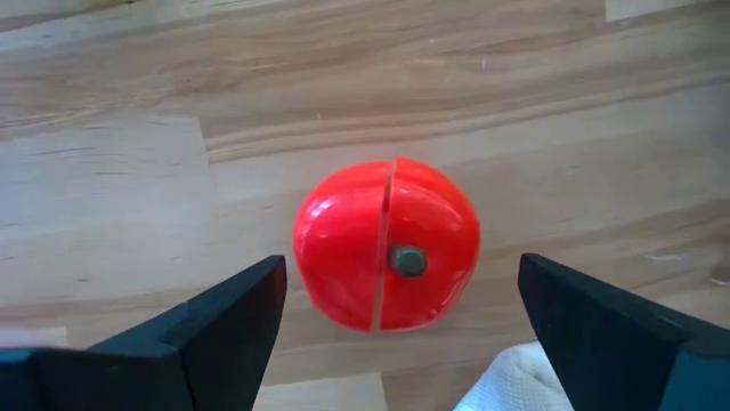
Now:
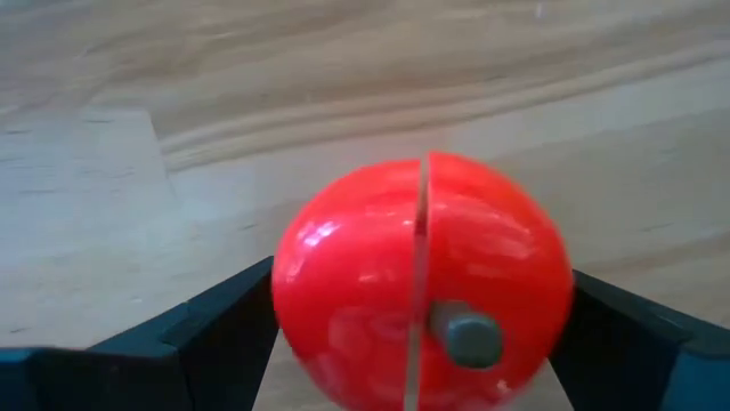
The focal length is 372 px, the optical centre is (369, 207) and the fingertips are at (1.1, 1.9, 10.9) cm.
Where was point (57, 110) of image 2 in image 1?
[128, 113]
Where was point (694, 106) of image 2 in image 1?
[589, 136]
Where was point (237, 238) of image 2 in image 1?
[259, 214]
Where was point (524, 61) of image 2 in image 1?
[472, 98]
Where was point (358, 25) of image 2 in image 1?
[358, 65]
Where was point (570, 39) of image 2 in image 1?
[504, 84]
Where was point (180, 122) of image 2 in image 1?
[223, 127]
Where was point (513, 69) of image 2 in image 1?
[465, 103]
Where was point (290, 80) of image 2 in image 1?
[307, 101]
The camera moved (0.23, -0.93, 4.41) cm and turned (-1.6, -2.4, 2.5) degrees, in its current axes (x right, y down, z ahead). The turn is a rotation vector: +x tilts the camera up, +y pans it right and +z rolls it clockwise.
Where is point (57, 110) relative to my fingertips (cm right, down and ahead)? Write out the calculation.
Match in image 1: (128, 113)
Lens distortion: small
With the camera's turn undone = (128, 113) rotated by (1.6, 2.4, -2.5) degrees = (144, 115)
Parallax in x = 144 - 57 = 87 px
Pixels from centre = 144 - 369 = -225 px
Depth = (focal length * move right - pixels from centre * move ahead) / parallax = (372 * 0.23 - (-225) * 4.41) / 87 = (85.56 - (-992.25)) / 87 = 1077.81 / 87 = 12.4 cm
Right of the camera ~ -10.6 cm
Down from the camera ~ -3.3 cm
Offset = (right, down, depth) - fingertips = (-10.6, -3.3, 12.4) - (1.1, 1.9, 10.9) = (-11.7, -5.2, 1.5) cm
Would the fingertips close on that exact spot? no
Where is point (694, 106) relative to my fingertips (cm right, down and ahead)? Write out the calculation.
Match in image 1: (589, 136)
Lens distortion: small
With the camera's turn undone = (589, 136) rotated by (1.6, 2.4, -2.5) degrees = (608, 113)
Parallax in x = 608 - 694 = -86 px
Pixels from centre = 608 - 369 = 239 px
Depth = (focal length * move right - pixels from centre * move ahead) / parallax = (372 * 0.23 - 239 * 4.41) / (-86) = (85.56 - 1053.99) / (-86) = -968.43 / (-86) = 11.3 cm
Right of the camera = (x - centre x) * depth / focal length = (694 - 369) * 11.3 / 372 = 9.9 cm
Down from the camera = (y - centre y) * depth / focal length = (106 - 207) * 11.3 / 372 = -3.1 cm
Offset = (right, down, depth) - fingertips = (9.9, -3.1, 11.3) - (1.1, 1.9, 10.9) = (8.8, -5.0, 0.4) cm
Would the fingertips close on that exact spot? no
